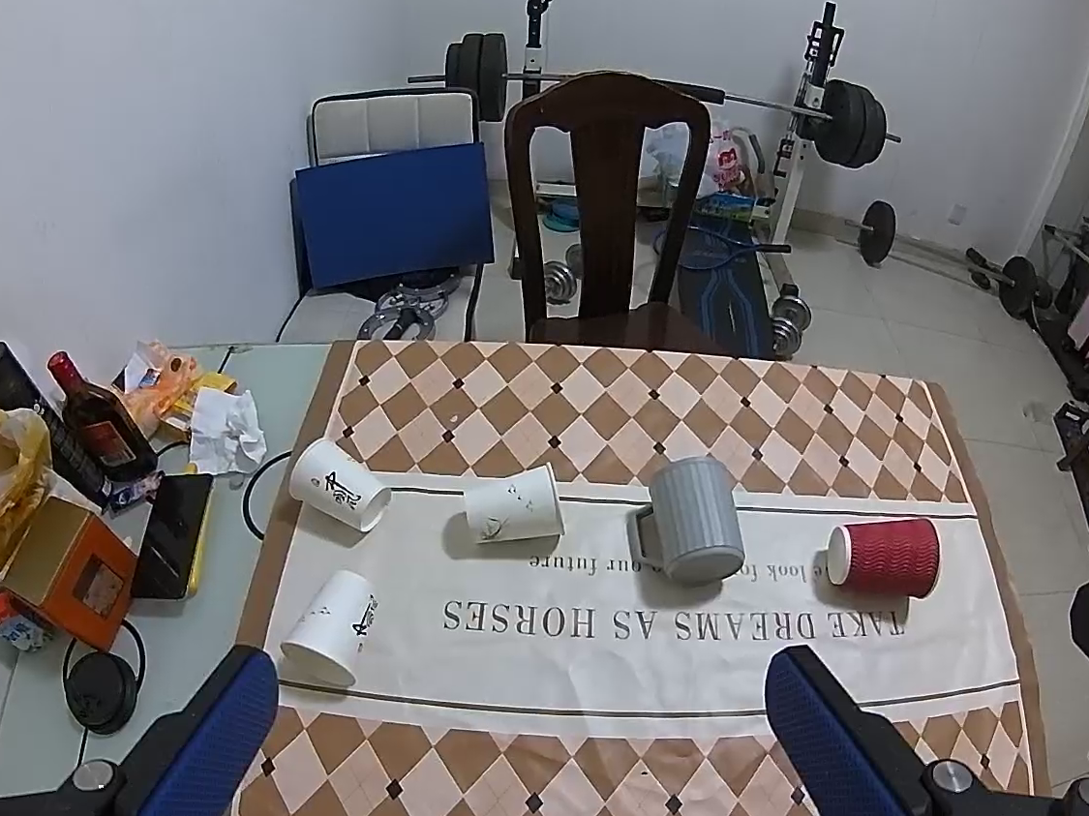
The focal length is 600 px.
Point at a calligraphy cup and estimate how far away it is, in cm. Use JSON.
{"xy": [327, 480], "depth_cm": 57.3}
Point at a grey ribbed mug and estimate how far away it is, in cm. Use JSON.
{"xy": [687, 537], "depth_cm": 52.3}
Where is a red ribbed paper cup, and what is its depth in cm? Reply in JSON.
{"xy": [887, 559], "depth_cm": 50.9}
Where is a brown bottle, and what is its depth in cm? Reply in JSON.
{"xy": [90, 410], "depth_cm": 55.4}
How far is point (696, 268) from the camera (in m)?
1.79
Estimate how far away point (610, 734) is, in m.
0.49
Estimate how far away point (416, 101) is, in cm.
115.9
